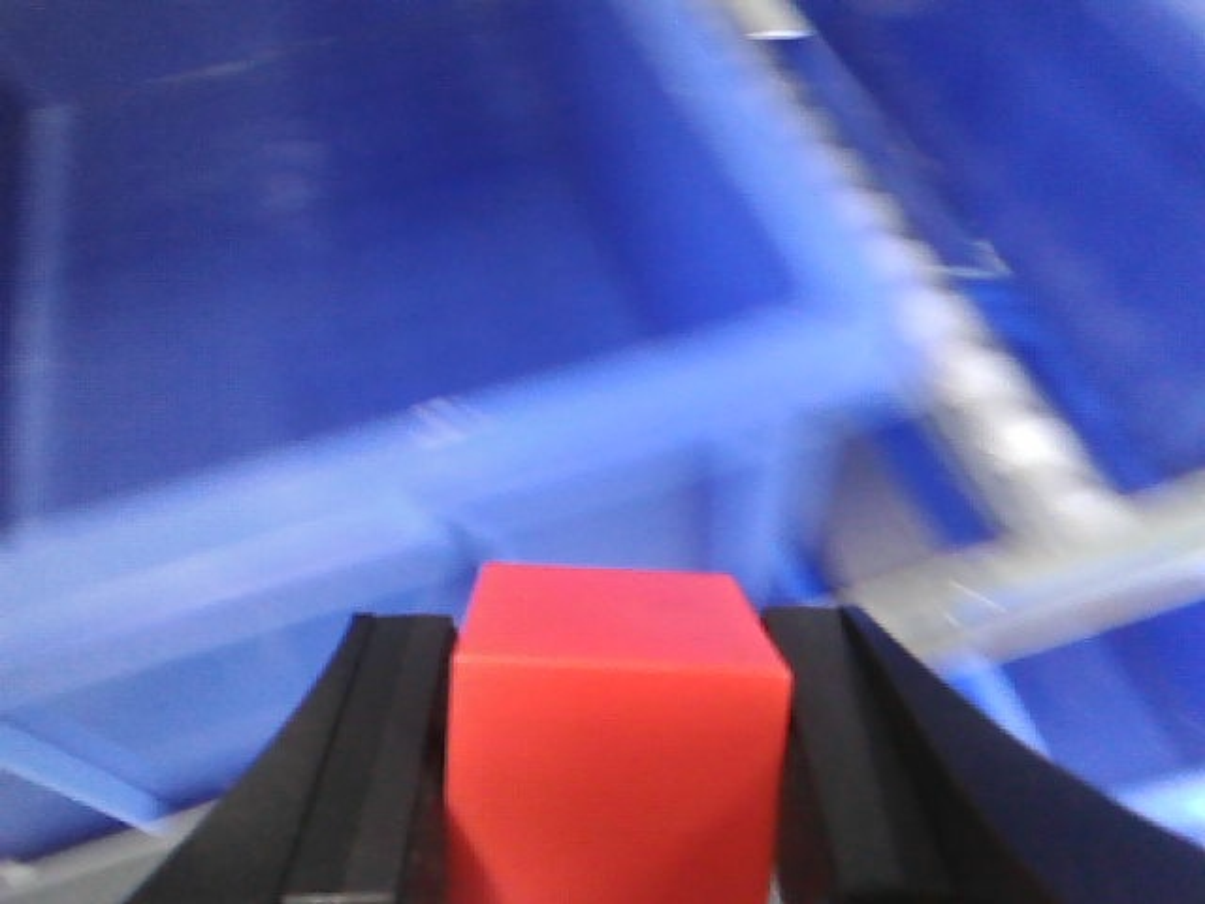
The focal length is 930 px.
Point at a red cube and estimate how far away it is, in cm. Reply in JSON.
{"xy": [616, 716], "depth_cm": 8.9}
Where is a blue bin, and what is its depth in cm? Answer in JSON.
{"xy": [396, 296], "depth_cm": 47.2}
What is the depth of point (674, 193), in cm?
35.7
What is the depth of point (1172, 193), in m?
0.378
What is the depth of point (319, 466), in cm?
21.8
